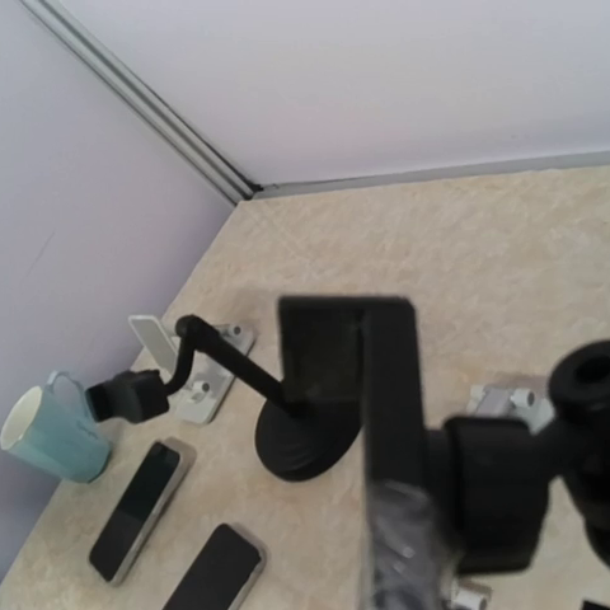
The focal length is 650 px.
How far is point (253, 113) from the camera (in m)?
0.787
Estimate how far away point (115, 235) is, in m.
0.866
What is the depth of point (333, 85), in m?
0.660
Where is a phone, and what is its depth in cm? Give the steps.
Pixel: (168, 460)
Opposite edges: (100, 574), (179, 441)
Apparent size = sqrt((179 - 100)^2 + (574 - 441)^2) = 155 px
True size: about 15.8 cm
Depth = focal length * true size / apparent size = 650 * 15.8 / 155 = 66.3 cm
